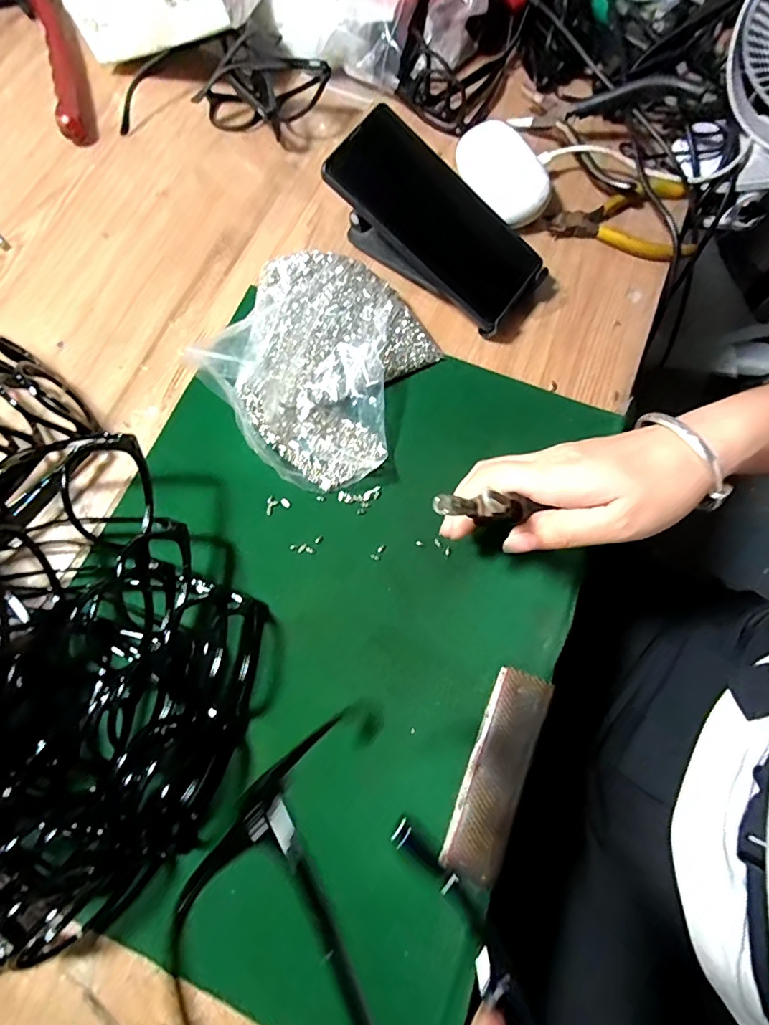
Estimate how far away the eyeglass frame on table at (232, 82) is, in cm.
42.5
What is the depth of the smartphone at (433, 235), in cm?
36.0
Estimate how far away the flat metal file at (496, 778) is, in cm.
29.2
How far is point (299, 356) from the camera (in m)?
0.337
